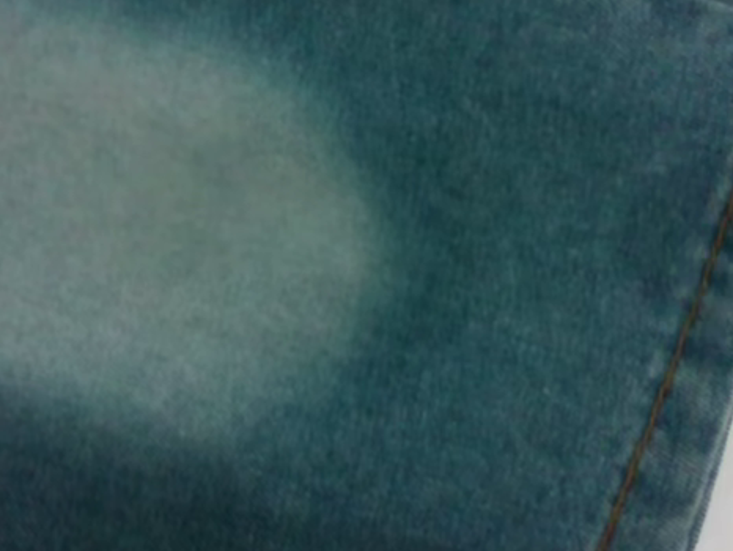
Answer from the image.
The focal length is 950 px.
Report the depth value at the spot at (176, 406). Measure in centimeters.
20.2 cm
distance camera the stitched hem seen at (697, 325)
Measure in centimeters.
20.2 cm
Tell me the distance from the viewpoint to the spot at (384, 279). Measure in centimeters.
20.8 cm
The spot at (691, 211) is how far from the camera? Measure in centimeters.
20.4 cm
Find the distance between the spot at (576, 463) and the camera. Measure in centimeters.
19.7 cm
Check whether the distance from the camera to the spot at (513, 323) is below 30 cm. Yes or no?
yes
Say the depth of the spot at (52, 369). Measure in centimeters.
20.4 cm
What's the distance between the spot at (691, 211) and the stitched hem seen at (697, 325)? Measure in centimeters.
2.4 cm
